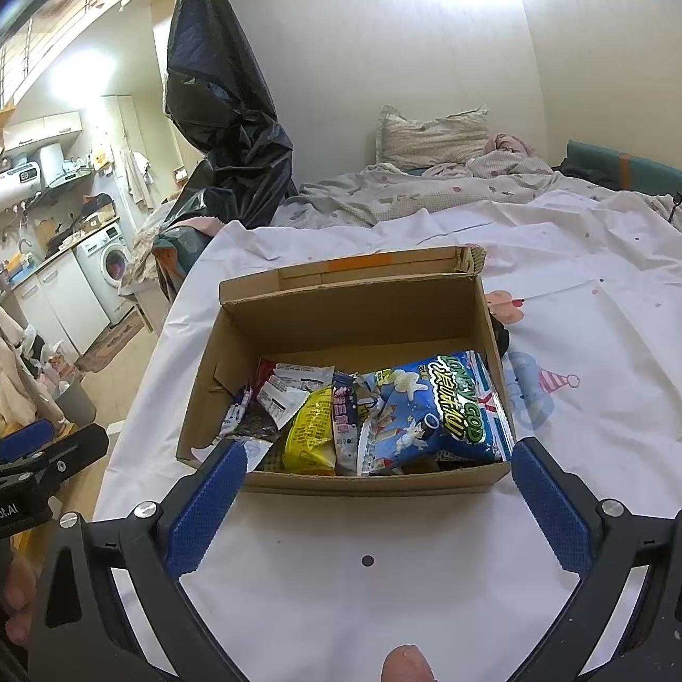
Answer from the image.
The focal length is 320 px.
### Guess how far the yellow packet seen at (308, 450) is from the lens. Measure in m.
Approximately 0.244 metres.

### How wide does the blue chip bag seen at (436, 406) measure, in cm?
Maybe 10.3 centimetres.

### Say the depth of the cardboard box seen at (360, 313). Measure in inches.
13.6 inches, roughly.

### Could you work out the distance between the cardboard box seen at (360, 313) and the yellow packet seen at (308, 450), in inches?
Close to 6.3 inches.

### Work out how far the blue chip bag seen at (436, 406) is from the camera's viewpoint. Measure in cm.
Looks like 21.2 centimetres.

